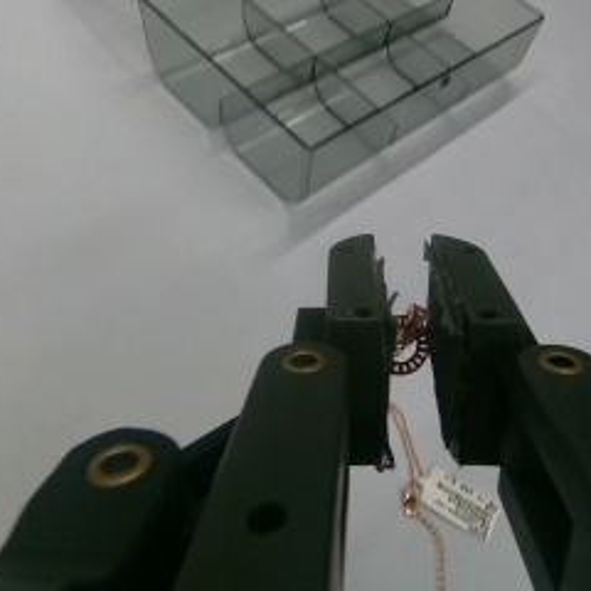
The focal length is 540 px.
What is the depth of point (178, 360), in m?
0.21
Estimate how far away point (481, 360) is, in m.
0.08
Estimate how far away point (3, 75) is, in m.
0.27
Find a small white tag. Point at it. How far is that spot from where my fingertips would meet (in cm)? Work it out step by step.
Where the fingertips would meet: at (414, 305), depth ≈ 11.2 cm
Small white tag: at (466, 508), depth ≈ 20.2 cm
Ahead = object depth - fingertip depth = 20.2 - 11.2 = 9.0 cm
Right of the fingertips ≈ 2.8 cm
Down from the fingertips ≈ 7.9 cm
Distance = sqrt(ahead^2 + right^2 + down^2) = sqrt(9.0^2 + 2.8^2 + 7.9^2) = 12.3 cm
